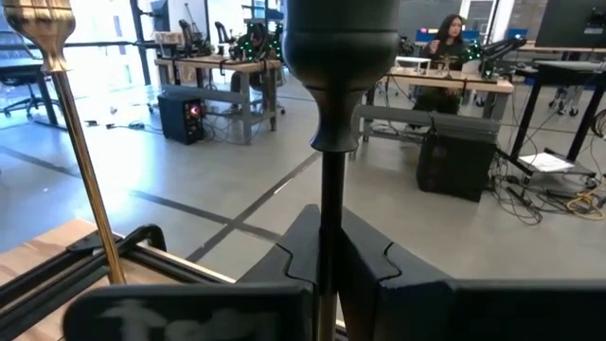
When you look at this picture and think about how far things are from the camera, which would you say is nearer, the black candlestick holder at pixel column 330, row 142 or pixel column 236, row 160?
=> black candlestick holder at pixel column 330, row 142
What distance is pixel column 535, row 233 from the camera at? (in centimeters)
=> 209.9
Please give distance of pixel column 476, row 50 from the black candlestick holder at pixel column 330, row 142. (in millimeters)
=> 3228
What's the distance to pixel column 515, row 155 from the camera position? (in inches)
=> 113.9
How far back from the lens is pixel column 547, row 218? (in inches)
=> 89.7
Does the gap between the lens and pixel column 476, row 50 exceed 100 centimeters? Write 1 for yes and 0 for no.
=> 1
